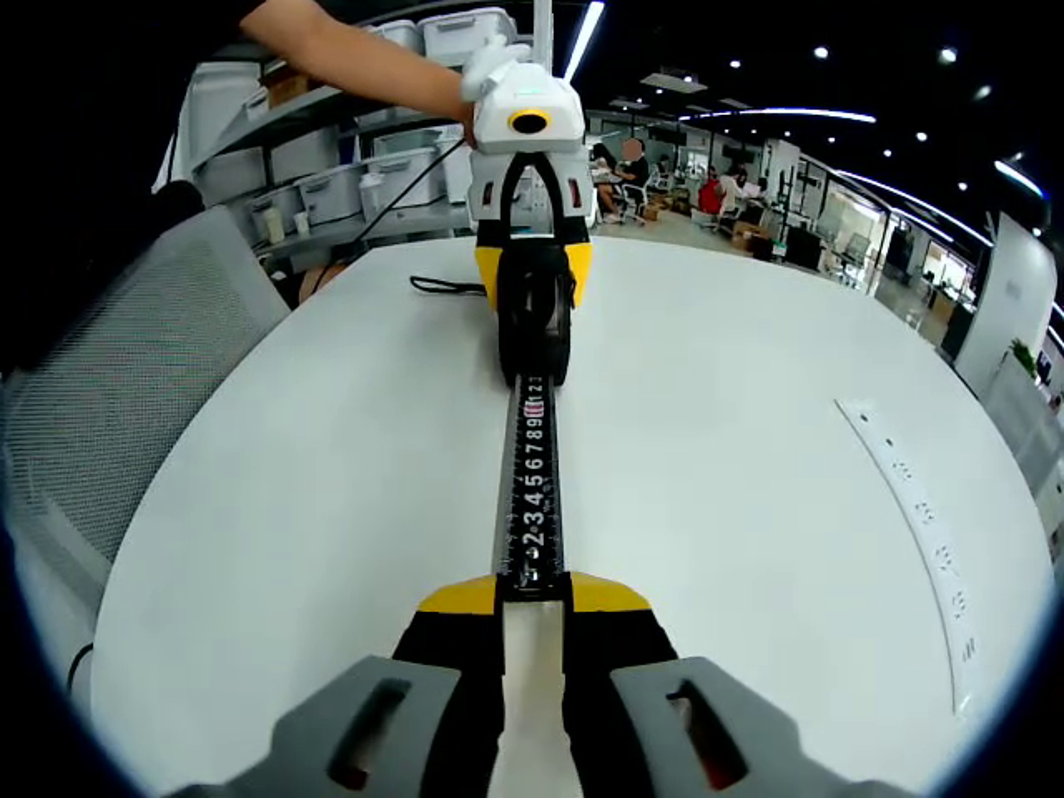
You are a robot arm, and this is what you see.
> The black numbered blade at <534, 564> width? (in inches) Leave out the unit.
0.9
